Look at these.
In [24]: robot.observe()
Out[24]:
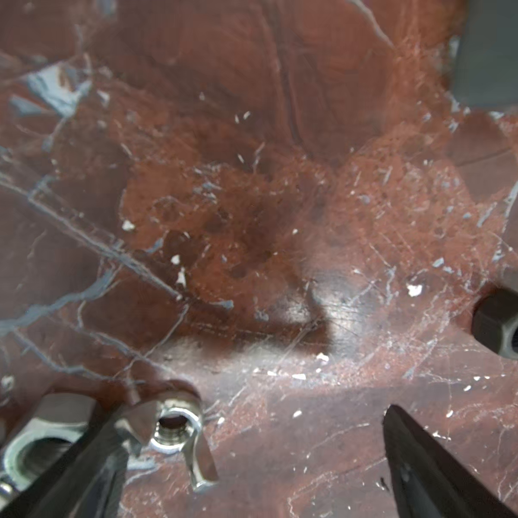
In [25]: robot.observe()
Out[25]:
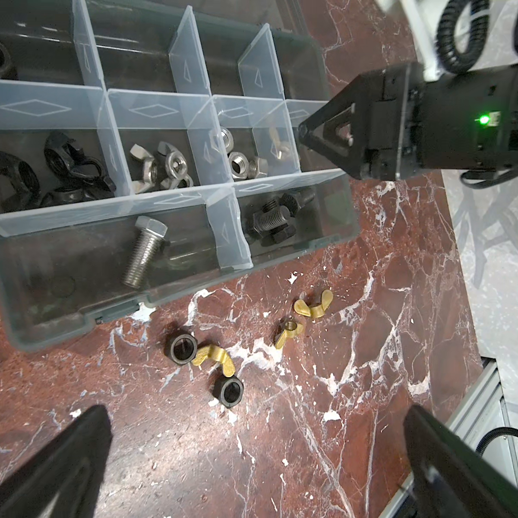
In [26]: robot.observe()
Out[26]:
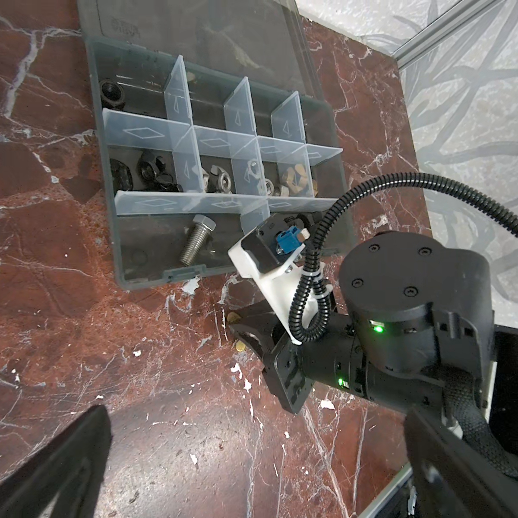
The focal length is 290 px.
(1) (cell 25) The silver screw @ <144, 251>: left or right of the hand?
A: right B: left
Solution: B
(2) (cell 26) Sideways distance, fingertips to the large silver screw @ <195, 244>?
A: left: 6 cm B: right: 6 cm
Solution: A
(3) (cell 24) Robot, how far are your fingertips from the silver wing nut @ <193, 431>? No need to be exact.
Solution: 3 cm
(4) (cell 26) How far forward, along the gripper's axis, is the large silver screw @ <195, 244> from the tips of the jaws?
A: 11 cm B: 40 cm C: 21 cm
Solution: C
